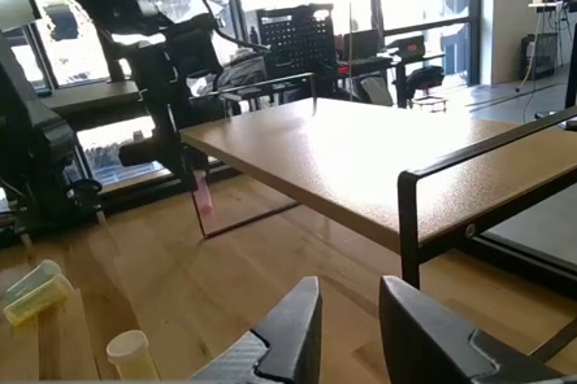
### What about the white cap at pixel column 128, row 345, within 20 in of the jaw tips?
Yes.

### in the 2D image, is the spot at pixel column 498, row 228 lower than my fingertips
No.

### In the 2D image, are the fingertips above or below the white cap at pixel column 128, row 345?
Above.

